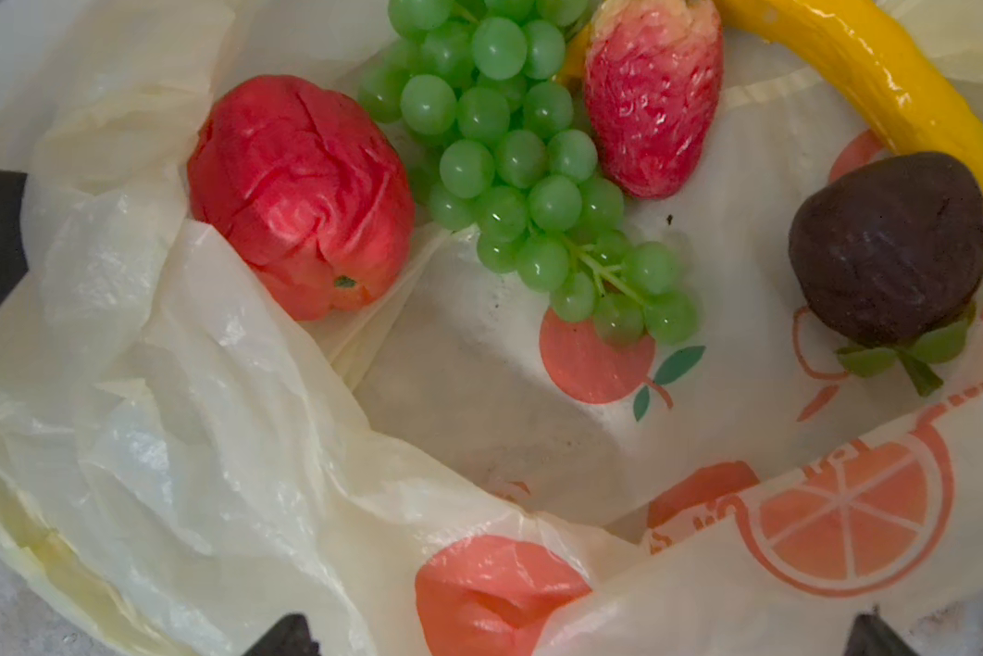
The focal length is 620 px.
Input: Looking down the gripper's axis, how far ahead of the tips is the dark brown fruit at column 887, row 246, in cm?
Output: Roughly 11.3 centimeters ahead of the tips.
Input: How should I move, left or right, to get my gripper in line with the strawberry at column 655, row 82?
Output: Right, that's it.
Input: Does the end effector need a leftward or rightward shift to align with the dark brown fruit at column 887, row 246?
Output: Right, I think.
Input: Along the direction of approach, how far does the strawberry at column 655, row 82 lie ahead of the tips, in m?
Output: It's 0.157 meters.
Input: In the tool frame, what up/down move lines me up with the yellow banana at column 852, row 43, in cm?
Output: The gripper should go 6.1 centimeters up.
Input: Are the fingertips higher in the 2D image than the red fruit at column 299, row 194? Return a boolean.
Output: False.
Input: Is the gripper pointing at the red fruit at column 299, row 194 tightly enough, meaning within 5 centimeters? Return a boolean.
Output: False
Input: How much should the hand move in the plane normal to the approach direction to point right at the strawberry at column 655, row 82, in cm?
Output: You'd move 3.0 centimeters right and 5.2 centimeters up.
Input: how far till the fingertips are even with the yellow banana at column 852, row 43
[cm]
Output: 18.2 centimeters more.
